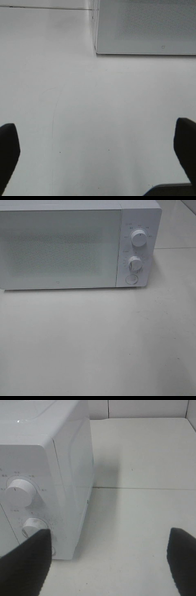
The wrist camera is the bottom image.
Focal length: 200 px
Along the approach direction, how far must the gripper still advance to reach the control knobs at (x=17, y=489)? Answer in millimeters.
Still 158mm.

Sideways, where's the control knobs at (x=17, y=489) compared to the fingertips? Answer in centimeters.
Approximately 11.9cm left.

